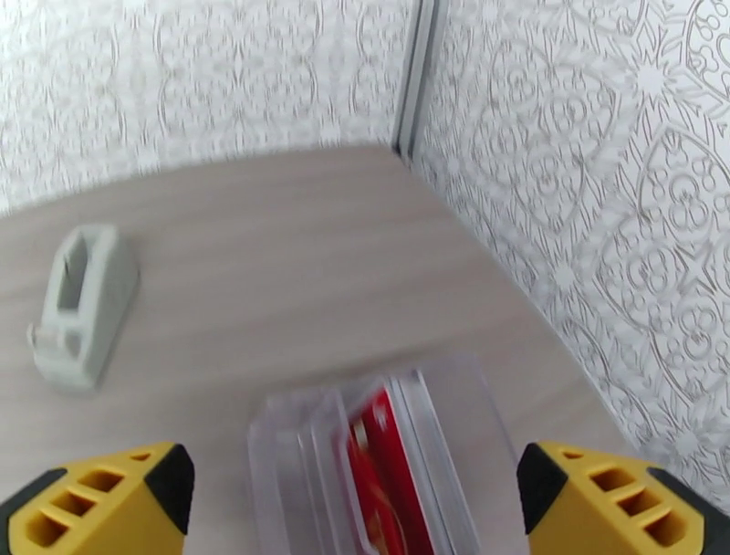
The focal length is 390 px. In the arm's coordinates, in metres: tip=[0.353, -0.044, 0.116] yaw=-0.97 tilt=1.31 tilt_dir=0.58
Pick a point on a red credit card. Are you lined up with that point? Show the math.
Red credit card: pixel (386, 465)
Going straight down, the gripper lands at: (352, 535)
Error right in the picture ≈ 0.009 m
Error up in the picture ≈ 0.019 m
Picture right, in the arm's axes = (cos(yaw), sin(yaw)) = (cos(-0.97), sin(-0.97)) = (0.565, -0.825)
Picture up, in the arm's axes = (-sin(yaw), cos(yaw)) = (0.825, 0.565)
Move = error right * picture right + error up * picture up = 0.009 * (0.565, -0.825) + 0.019 * (0.825, 0.565) = (0.021, 0.003) m
New position = tip + move = (0.353, -0.044) + (0.021, 0.003) = (0.374, -0.041) m
Distance to move = sqrt(0.021^2 + 0.003^2) = 0.021 m
Lined up (within 0.02 m)? 0.021 >= 0.02, so no
